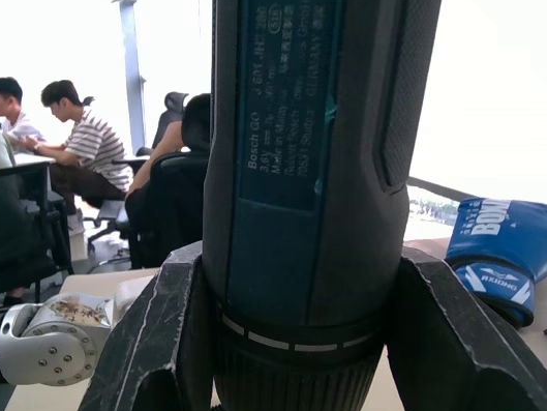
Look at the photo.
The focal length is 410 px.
Say how far pixel (141, 300) is from pixel (530, 257). In cm, please.
Answer: The distance is about 63.6 cm.
Tell me the distance between the camera and pixel (292, 374). In cm, please.
Answer: Its depth is about 7.4 cm.
Which one is deeper in the image, pixel (141, 300) or pixel (540, 219)?
Answer: Looks like pixel (540, 219).
what is distance of pixel (530, 257) to the camera
In cm, please.
Answer: Approximately 57.2 cm.
Depth of pixel (406, 135) from the viewer (cm)?
Answer: Looks like 6.3 cm.
Is it the case that pixel (18, 348) lies farther from the camera than pixel (321, 222)? Yes or no?
Answer: yes
Estimate the true distance between pixel (292, 374) and pixel (406, 135). In cm, please.
Answer: I get 4.6 cm.
